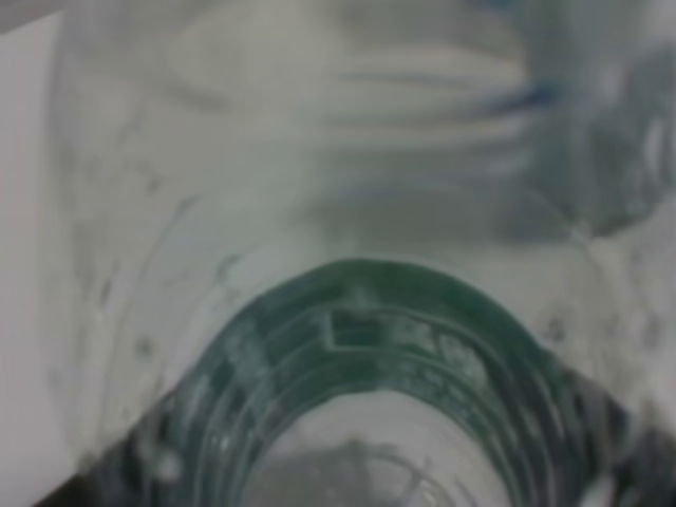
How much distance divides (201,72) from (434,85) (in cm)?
10.7

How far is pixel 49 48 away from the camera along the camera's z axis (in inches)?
10.84

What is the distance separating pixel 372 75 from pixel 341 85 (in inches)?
0.64

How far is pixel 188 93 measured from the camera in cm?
28.6

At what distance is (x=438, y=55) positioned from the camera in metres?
0.31

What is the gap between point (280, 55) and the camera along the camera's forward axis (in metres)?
0.30

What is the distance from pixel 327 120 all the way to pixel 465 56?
0.265ft

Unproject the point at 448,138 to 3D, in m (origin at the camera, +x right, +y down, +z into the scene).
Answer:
(0.049, -0.049, 0.286)

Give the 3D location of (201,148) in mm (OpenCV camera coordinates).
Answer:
(-57, -43, 272)

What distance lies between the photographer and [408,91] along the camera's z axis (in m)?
0.30

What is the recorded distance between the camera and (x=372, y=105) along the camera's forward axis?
292 millimetres

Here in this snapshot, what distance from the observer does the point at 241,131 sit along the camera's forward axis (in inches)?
10.98

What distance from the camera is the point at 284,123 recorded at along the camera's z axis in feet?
0.93

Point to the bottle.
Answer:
[358,349]

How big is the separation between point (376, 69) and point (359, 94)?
19 mm
